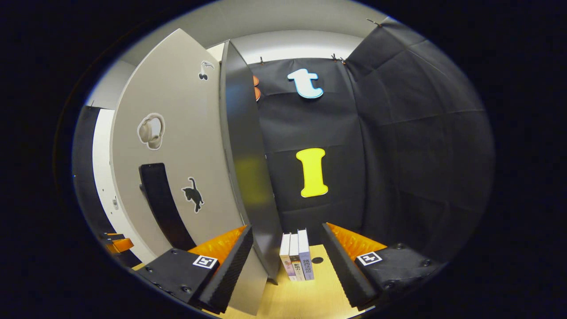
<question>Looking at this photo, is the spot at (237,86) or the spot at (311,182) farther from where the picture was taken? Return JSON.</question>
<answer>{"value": "spot at (311,182)"}</answer>
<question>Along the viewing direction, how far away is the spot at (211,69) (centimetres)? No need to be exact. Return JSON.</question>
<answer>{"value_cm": 23}</answer>
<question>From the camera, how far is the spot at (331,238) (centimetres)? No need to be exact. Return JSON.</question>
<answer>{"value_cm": 10}</answer>
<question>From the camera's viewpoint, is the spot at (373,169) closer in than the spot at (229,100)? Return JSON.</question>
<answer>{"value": false}</answer>
